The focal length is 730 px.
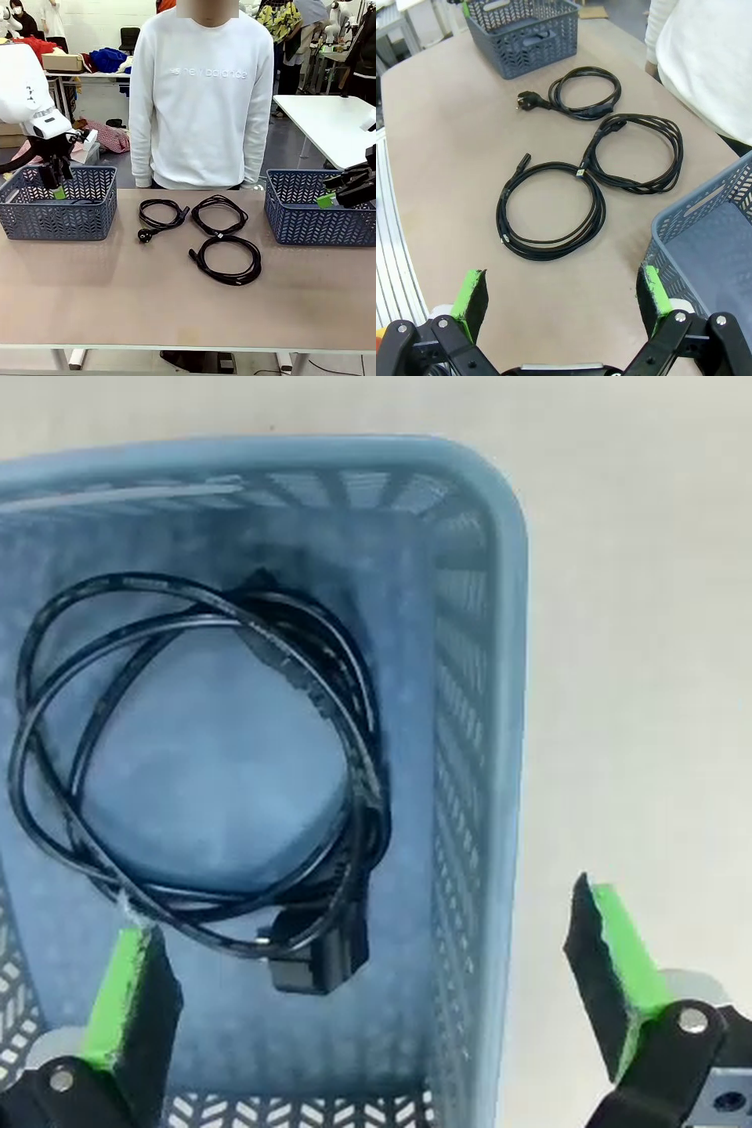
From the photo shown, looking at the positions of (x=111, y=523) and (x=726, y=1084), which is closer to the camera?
(x=726, y=1084)

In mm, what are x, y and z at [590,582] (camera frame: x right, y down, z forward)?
(85, -67, 277)

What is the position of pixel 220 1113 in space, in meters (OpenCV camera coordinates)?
(-0.080, 0.187, 0.342)

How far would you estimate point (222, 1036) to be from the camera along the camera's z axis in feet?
1.14

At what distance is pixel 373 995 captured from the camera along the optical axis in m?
0.34

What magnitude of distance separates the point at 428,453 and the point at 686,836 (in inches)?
9.16

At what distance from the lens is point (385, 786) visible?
0.29 meters

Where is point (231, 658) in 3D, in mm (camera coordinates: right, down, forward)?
(-58, -37, 287)

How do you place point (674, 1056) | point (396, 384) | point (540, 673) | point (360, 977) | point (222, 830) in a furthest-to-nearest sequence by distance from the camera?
point (360, 977)
point (222, 830)
point (540, 673)
point (396, 384)
point (674, 1056)

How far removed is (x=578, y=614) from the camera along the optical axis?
0.923 ft

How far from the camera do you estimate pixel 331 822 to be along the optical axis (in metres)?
0.30

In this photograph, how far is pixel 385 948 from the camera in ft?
1.07

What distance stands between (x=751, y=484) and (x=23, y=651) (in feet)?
1.02

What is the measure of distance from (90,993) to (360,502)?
0.27 metres

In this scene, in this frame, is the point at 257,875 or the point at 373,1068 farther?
the point at 373,1068

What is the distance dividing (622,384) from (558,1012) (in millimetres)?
287

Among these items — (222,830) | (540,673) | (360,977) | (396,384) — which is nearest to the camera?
(396,384)

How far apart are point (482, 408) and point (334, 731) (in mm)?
141

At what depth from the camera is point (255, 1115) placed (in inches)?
13.44

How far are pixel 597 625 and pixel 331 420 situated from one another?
132mm

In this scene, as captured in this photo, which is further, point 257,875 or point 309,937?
point 257,875

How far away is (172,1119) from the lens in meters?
0.33

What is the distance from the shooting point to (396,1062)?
1.145 feet
